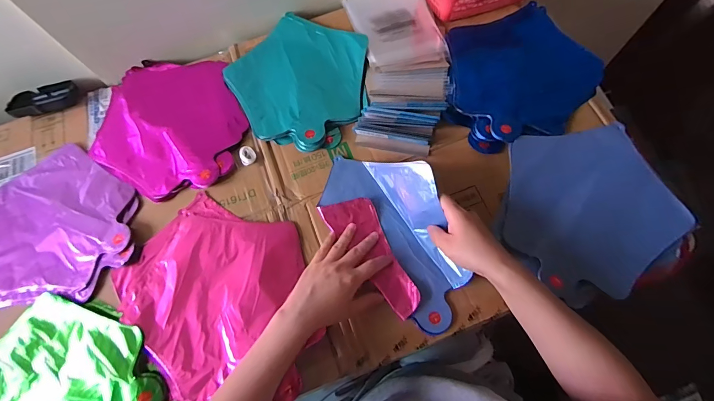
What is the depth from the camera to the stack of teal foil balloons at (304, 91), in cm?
57.3
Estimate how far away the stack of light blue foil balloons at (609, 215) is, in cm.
48.8
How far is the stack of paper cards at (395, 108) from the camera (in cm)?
54.0
